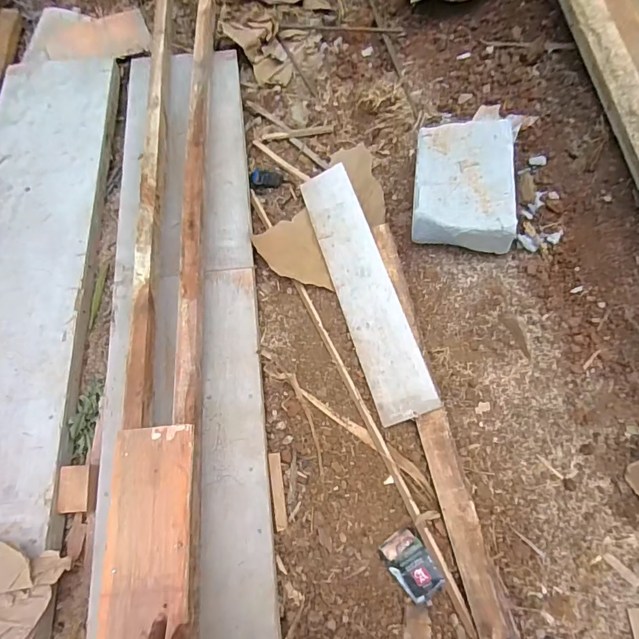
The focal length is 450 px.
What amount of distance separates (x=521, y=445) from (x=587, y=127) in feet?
2.310

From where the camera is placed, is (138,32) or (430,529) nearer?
(430,529)

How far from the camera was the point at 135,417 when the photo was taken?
73.7 centimetres

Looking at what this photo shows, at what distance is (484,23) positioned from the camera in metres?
1.208

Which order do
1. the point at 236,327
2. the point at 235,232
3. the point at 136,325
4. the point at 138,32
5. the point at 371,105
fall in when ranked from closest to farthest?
the point at 136,325, the point at 236,327, the point at 235,232, the point at 371,105, the point at 138,32

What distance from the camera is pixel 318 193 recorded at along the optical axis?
1071 mm

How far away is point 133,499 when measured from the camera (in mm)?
666

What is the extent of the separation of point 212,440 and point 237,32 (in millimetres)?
1117

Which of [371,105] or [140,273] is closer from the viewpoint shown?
[140,273]

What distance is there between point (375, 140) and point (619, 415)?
0.812 m

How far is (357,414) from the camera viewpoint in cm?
88.1

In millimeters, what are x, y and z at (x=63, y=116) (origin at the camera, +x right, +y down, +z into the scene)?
(-668, -531, 1161)

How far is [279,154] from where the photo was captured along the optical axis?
119.3 centimetres

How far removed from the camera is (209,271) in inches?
37.12

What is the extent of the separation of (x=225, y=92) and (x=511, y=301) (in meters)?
0.878

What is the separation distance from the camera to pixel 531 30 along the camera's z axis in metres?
1.141

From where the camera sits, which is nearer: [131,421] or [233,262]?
[131,421]

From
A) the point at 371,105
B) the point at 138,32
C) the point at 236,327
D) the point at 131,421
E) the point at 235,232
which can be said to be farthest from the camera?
the point at 138,32

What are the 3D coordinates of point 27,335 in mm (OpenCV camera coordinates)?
(-585, 32, 882)

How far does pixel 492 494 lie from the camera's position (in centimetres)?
81.5

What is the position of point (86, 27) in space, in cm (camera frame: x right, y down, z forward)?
(-69.5, -87.0, 133.0)

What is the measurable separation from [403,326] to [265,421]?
0.330m

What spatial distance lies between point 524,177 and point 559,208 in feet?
0.341
